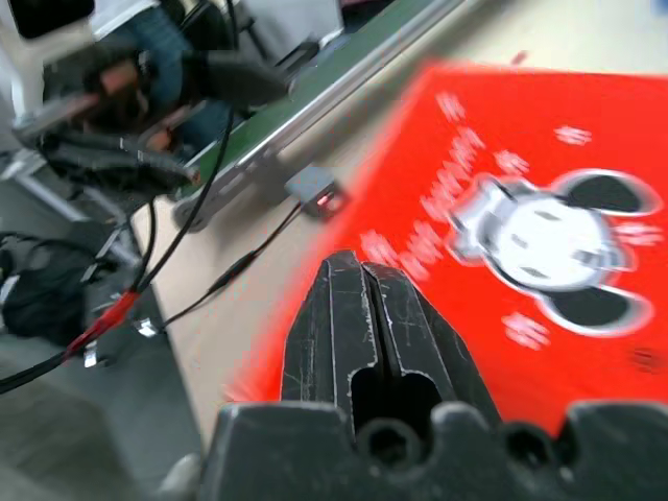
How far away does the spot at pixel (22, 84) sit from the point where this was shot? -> 7.3 in.
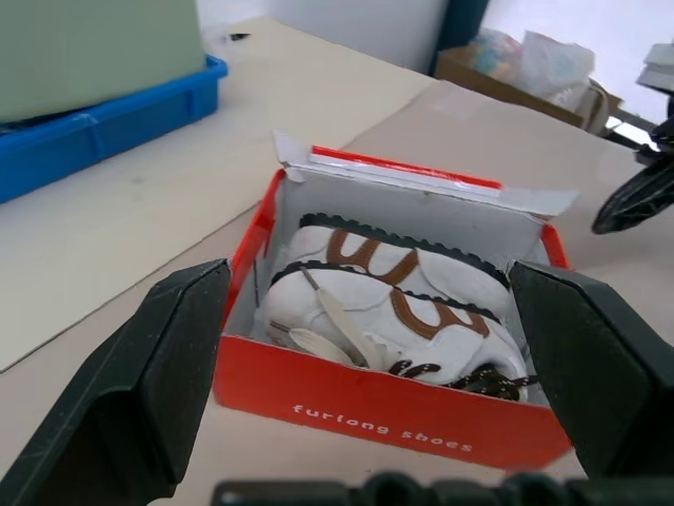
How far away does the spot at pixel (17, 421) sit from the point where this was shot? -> 9.3 in.
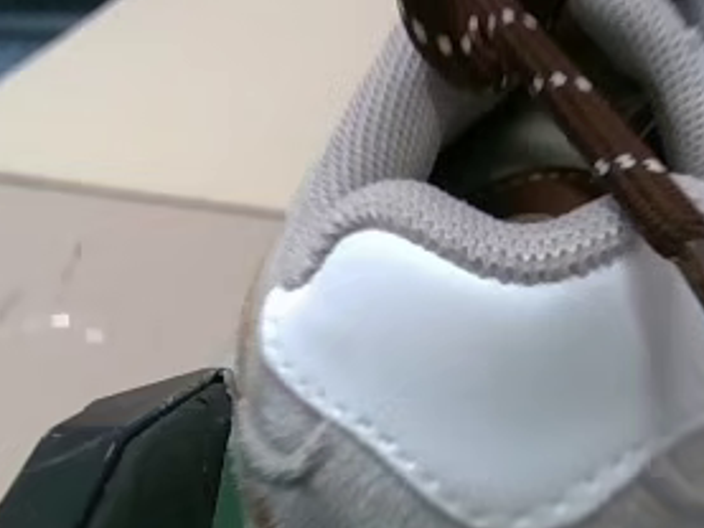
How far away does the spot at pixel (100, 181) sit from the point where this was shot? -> 14.7 in.
